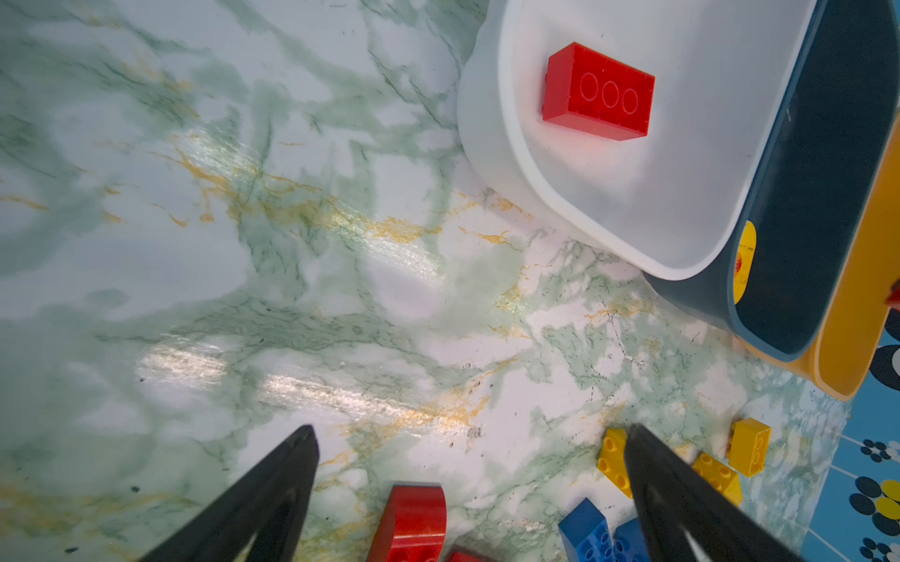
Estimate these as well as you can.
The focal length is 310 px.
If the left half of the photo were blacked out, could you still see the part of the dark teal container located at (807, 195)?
Yes
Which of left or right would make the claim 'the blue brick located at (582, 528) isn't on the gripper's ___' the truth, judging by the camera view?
Left
